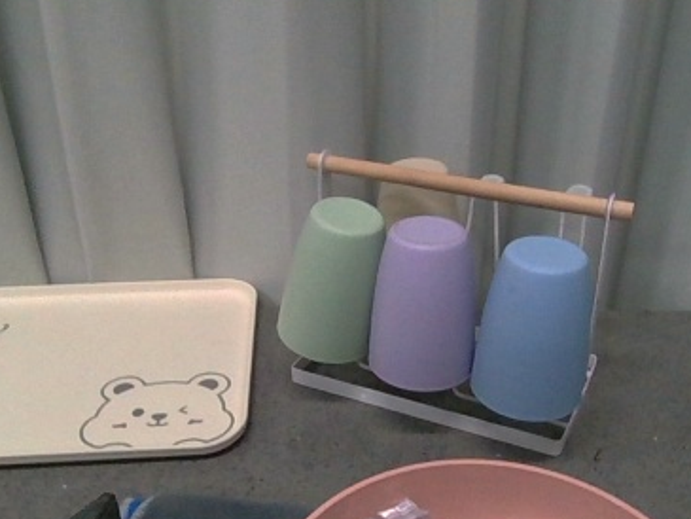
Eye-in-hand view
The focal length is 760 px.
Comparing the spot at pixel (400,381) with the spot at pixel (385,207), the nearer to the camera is the spot at pixel (400,381).
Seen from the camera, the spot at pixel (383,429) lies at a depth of 57.7 cm.
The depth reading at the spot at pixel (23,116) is 69.8 cm.
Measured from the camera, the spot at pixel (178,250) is 76.3 cm away.
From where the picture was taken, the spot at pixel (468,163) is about 68.6 cm away.
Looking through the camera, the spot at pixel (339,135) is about 69.5 cm away.
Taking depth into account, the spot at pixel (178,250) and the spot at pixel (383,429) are 30.4 cm apart.
